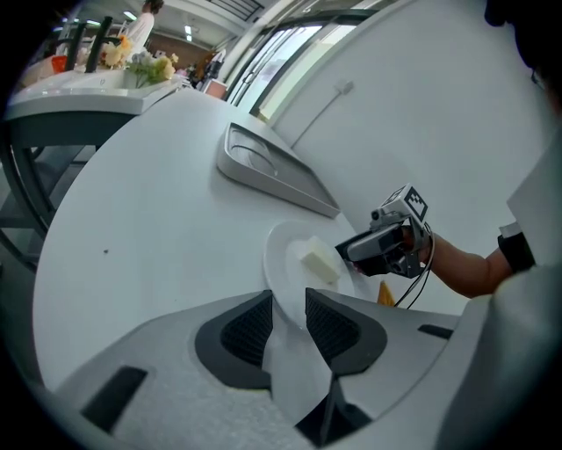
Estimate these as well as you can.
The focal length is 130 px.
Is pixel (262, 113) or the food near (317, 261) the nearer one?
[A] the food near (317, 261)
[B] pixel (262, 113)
[A] the food near (317, 261)
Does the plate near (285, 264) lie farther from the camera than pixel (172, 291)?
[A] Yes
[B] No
[A] Yes
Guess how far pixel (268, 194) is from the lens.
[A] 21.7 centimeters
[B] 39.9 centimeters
[A] 21.7 centimeters
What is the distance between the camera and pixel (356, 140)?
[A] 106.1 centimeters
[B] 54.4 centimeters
[B] 54.4 centimeters
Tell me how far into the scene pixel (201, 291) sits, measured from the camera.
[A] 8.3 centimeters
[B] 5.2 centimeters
[A] 8.3 centimeters
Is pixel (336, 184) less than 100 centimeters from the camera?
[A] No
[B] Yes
[B] Yes
